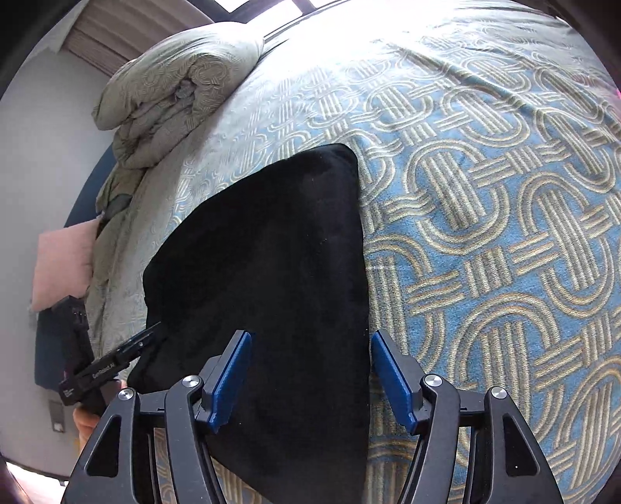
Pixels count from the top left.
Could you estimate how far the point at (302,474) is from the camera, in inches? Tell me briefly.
It's about 4.3 inches away.

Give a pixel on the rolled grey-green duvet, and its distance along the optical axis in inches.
(175,85), 17.5 inches

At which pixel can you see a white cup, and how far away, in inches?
I'd need a view that shows the white cup, and this one doesn't.

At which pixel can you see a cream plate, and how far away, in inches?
I'd need a view that shows the cream plate, and this one doesn't.

